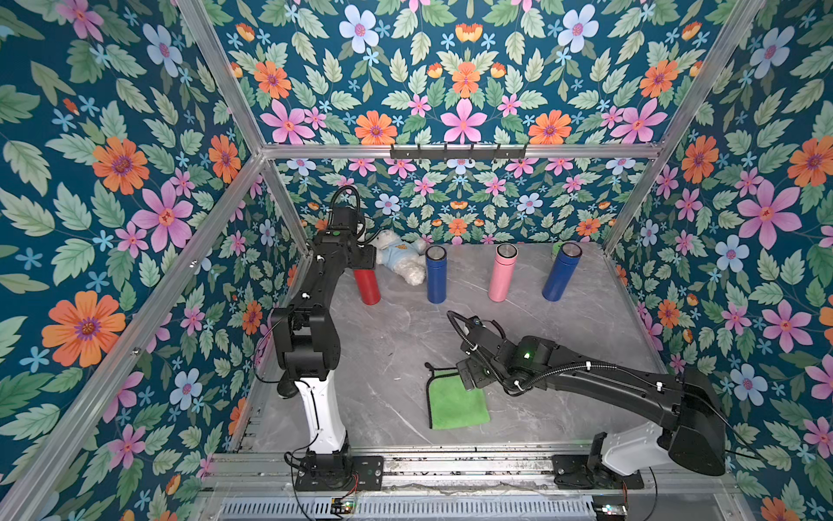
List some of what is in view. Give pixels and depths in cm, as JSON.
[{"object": "blue thermos", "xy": [562, 271], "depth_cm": 96.7}, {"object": "pink thermos", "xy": [502, 272], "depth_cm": 96.5}, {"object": "dark blue thermos", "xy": [436, 263], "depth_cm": 91.8}]
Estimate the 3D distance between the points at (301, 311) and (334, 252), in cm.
15.1
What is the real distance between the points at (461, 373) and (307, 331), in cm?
55.4
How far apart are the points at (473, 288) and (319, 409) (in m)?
0.645
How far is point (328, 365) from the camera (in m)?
0.552
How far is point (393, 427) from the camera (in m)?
0.823
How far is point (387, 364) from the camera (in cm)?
93.0
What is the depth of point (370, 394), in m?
0.879
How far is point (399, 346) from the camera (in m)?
0.960
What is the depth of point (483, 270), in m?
1.156
